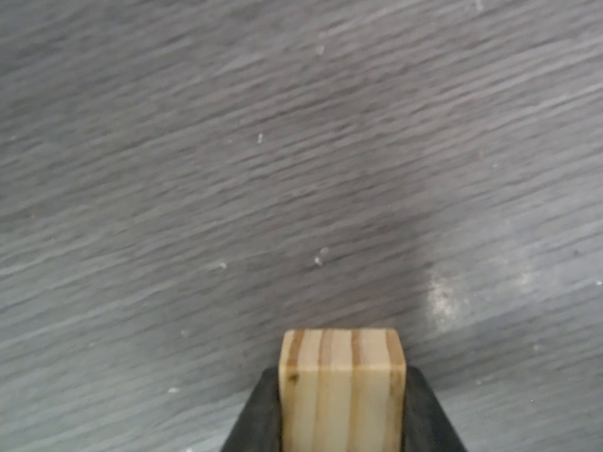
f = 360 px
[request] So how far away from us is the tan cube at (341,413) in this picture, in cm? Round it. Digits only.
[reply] 8
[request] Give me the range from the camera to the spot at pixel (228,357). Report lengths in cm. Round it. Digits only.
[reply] 10
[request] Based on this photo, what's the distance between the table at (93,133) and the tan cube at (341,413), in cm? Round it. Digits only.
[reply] 8
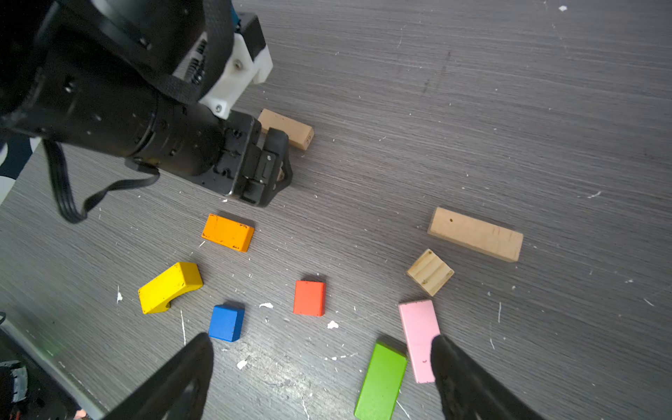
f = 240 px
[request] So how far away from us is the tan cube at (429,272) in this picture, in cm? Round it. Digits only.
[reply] 22
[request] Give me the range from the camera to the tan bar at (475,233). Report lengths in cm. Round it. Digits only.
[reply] 22
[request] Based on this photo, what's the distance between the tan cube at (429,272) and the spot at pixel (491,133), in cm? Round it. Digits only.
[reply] 16
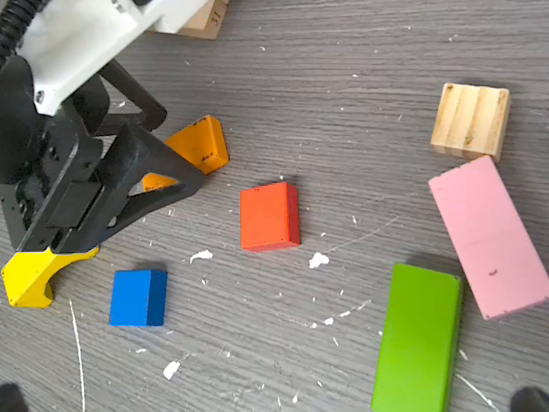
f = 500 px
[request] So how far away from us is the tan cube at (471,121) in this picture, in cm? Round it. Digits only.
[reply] 23
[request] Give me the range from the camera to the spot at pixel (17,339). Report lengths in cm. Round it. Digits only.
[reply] 36
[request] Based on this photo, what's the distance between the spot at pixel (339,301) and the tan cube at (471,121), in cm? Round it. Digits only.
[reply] 10
